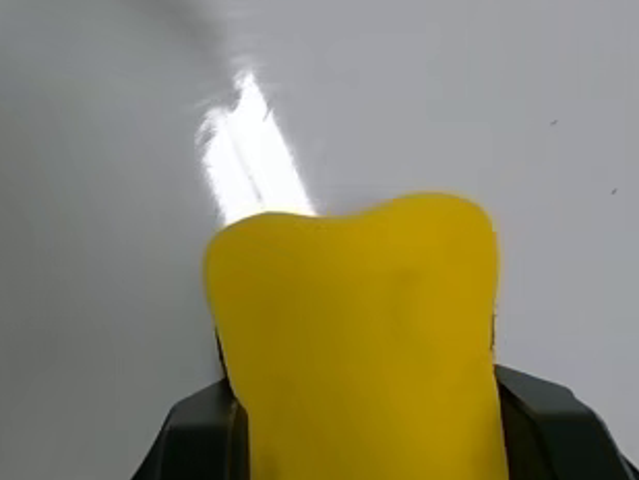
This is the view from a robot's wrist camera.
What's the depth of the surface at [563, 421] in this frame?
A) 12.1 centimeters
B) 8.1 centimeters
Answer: B
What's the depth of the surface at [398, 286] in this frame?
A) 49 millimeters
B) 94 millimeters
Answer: B
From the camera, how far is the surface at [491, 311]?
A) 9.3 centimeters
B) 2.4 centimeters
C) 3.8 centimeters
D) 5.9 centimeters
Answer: A
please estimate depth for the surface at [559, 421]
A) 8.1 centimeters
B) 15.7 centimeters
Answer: A
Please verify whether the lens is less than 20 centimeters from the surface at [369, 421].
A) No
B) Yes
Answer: B
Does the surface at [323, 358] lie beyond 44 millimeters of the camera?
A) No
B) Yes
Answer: B
